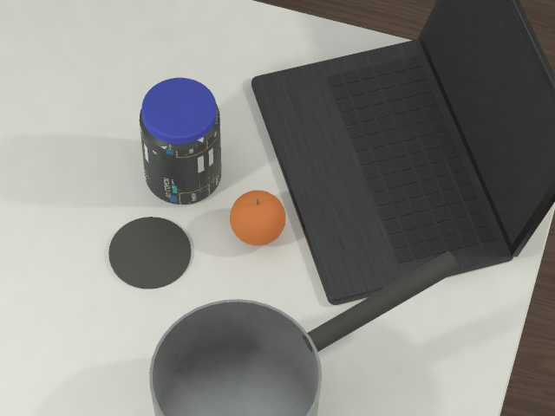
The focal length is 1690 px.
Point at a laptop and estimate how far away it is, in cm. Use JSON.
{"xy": [418, 147], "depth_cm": 191.1}
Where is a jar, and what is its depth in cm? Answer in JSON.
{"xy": [180, 140], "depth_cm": 177.7}
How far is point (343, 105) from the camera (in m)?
1.94
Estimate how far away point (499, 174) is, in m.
1.85
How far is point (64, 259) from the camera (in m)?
1.84
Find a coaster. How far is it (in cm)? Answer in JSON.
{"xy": [149, 252], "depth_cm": 184.3}
